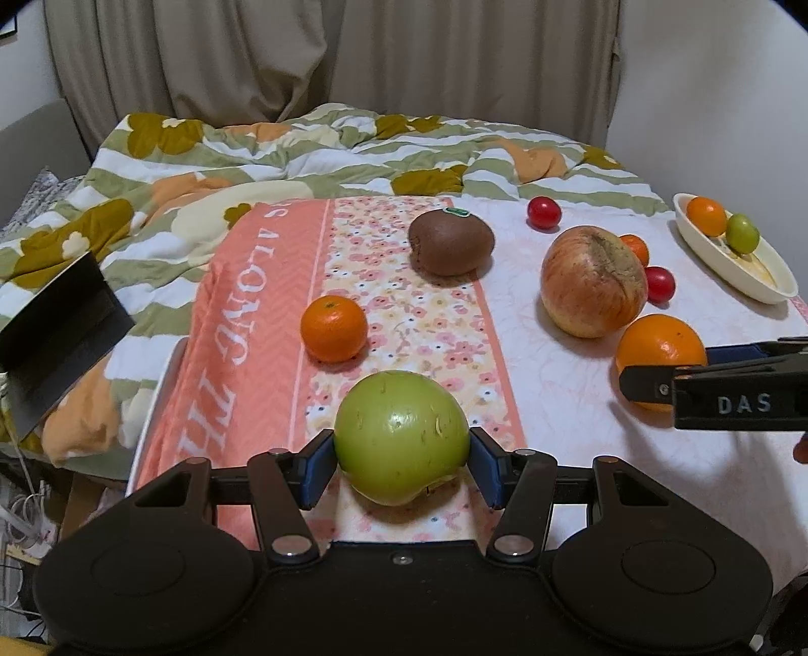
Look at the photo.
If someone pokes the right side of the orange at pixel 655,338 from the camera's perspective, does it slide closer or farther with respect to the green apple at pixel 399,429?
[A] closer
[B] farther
[A]

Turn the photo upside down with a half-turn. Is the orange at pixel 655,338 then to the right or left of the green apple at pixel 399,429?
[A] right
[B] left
[B]

